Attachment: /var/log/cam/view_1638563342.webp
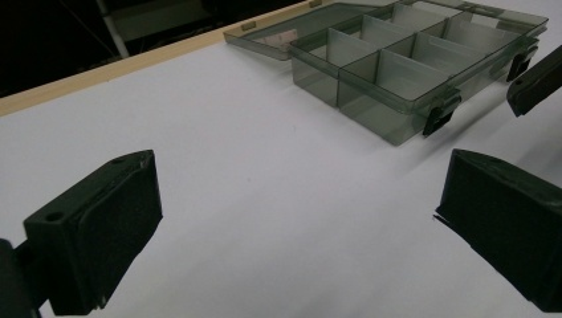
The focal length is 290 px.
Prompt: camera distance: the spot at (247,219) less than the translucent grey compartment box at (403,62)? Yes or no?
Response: yes

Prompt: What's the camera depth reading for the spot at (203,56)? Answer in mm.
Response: 350mm

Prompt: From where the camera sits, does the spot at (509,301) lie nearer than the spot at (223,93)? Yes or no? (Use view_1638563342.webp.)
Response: yes

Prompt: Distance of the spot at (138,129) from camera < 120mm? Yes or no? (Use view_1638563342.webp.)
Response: no

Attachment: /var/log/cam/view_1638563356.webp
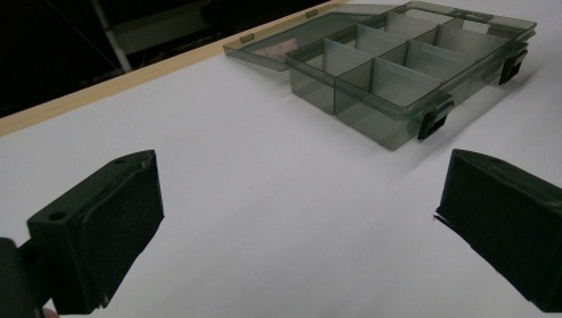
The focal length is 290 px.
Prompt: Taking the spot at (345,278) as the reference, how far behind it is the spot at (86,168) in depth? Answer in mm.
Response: 89mm

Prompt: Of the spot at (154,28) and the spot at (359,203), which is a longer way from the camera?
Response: the spot at (154,28)

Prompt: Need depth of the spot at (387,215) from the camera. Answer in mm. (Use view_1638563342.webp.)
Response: 174mm

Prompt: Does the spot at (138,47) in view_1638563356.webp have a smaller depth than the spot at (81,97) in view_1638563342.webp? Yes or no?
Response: no

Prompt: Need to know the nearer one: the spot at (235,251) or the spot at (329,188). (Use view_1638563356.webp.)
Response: the spot at (235,251)

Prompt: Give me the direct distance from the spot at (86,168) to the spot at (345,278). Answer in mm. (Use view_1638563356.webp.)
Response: 226mm

